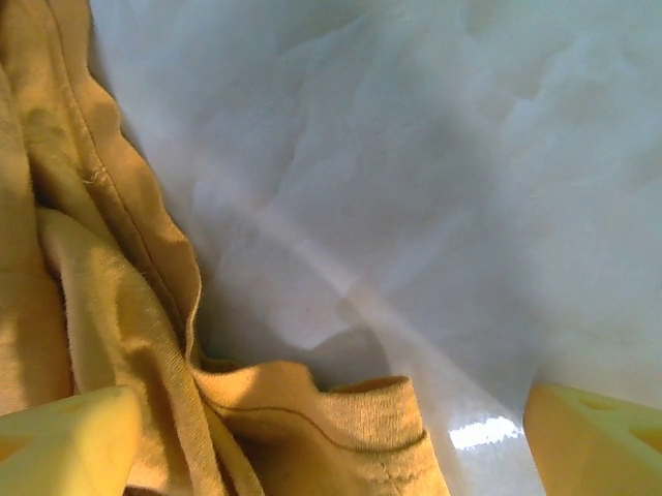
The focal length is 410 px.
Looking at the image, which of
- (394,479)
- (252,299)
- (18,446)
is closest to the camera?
(18,446)

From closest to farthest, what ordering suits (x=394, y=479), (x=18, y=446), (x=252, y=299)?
1. (x=18, y=446)
2. (x=394, y=479)
3. (x=252, y=299)

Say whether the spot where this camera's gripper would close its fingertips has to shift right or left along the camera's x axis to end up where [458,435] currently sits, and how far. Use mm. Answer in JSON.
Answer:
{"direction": "right", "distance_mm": 31}

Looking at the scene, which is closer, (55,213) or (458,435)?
(458,435)

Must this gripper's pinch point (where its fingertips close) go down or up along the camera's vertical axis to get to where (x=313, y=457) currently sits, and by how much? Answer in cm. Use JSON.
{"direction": "down", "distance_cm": 2.1}

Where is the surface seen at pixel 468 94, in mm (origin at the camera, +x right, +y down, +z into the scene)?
(30, -34, 87)

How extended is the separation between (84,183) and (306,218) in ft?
0.262

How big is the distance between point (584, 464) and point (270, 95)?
10.8cm

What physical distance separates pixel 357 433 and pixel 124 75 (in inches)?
5.00

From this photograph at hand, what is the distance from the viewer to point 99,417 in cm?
7.8

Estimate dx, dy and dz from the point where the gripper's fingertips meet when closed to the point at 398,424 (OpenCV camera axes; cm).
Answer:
(1.6, 0.6, 0.4)

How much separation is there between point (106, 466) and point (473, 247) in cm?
9.0

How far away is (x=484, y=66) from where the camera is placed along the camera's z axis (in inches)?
3.35

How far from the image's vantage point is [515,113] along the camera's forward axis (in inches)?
3.32

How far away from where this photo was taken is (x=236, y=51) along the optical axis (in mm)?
110

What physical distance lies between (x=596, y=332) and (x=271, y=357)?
0.084 m

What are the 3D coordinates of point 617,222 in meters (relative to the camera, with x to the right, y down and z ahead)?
(0.057, -0.006, 0.080)

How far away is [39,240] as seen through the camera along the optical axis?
119 millimetres

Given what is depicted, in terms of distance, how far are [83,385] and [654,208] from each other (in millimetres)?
133

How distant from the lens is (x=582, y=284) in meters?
0.084

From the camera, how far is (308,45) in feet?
0.330

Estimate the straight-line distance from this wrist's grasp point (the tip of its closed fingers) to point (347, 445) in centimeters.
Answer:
1.5

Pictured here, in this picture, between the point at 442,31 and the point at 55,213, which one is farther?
the point at 55,213

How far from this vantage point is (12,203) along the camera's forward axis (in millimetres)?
116

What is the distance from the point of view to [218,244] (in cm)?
12.4

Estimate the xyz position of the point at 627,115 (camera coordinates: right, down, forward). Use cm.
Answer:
(5.6, -2.6, 7.6)
